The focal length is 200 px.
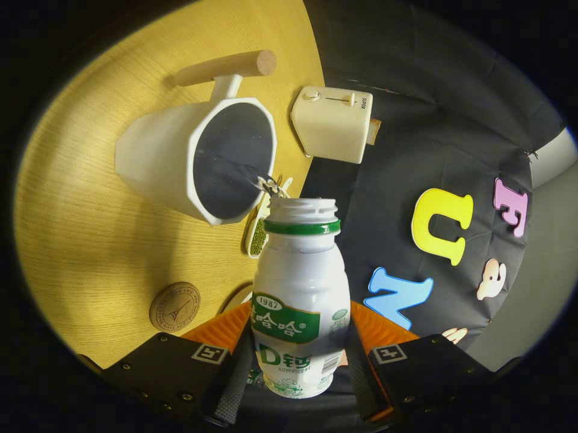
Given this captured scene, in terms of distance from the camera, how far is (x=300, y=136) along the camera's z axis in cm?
44.3

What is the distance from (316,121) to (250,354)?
431mm

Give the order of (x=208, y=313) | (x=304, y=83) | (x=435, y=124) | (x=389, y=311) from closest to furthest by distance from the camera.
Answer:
(x=208, y=313) → (x=304, y=83) → (x=389, y=311) → (x=435, y=124)

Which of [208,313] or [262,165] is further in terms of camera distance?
[208,313]

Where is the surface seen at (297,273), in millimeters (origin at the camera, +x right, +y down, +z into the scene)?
(3, 30, 87)

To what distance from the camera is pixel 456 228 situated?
2.069 ft

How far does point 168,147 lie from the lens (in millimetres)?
71

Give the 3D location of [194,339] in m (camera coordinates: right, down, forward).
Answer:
(-0.052, 0.073, 0.076)

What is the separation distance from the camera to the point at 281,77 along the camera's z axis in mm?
295

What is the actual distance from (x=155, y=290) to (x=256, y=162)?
0.189 m

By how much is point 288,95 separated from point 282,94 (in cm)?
3.5

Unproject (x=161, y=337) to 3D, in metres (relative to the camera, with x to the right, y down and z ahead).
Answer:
(-0.066, 0.068, 0.064)

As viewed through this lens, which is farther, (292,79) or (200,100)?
(292,79)

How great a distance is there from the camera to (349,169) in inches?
29.77

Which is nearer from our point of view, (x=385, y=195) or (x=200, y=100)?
(x=200, y=100)

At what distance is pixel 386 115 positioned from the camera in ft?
2.553

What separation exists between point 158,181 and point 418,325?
0.975 m

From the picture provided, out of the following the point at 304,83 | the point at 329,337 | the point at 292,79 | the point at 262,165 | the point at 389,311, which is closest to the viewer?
the point at 329,337

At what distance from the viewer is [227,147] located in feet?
0.432

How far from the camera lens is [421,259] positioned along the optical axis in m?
0.641

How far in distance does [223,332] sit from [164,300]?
145 millimetres

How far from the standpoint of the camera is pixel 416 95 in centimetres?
73.9

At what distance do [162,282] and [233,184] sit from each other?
0.160 m
